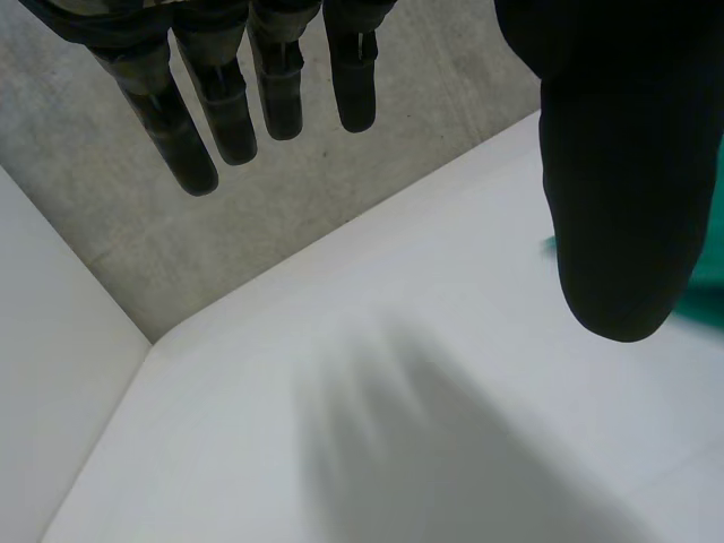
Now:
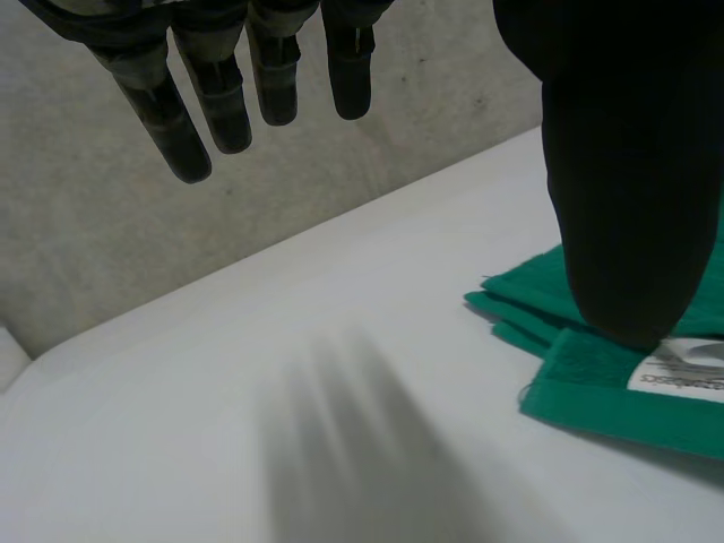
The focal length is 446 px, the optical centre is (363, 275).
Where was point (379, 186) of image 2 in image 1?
[480, 130]
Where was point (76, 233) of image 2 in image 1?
[181, 212]
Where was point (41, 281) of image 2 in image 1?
[152, 264]
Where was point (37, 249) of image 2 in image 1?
[147, 232]
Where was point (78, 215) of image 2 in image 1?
[181, 194]
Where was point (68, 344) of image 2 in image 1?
[184, 325]
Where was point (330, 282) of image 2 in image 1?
[460, 224]
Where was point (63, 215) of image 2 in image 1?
[168, 195]
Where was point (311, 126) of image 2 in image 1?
[404, 72]
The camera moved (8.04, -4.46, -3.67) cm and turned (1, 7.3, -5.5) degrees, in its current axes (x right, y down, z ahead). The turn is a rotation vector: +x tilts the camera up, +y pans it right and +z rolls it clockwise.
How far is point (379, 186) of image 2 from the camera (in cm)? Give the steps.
In image 1: (480, 130)
Lens distortion: small
Corrected for the turn = (480, 130) rotated by (-1, -7.3, 5.5) degrees = (433, 151)
Parallax in x = 433 - 379 = 54 px
Pixels from centre = 433 - 363 = 70 px
Depth = (focal length * move right - pixels from centre * move ahead) / parallax = (446 * 8.04 - 70 * (-3.67)) / 54 = (3585.84 - (-256.9)) / 54 = 3842.74 / 54 = 71.2 cm
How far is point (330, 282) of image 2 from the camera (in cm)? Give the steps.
In image 1: (460, 224)
Lens distortion: small
Corrected for the turn = (460, 224) rotated by (-1, -7.3, 5.5) degrees = (406, 239)
Parallax in x = 406 - 330 = 76 px
Pixels from centre = 406 - 363 = 43 px
Depth = (focal length * move right - pixels from centre * move ahead) / parallax = (446 * 8.04 - 43 * (-3.67)) / 76 = (3585.84 - (-157.81)) / 76 = 3743.65 / 76 = 49.3 cm
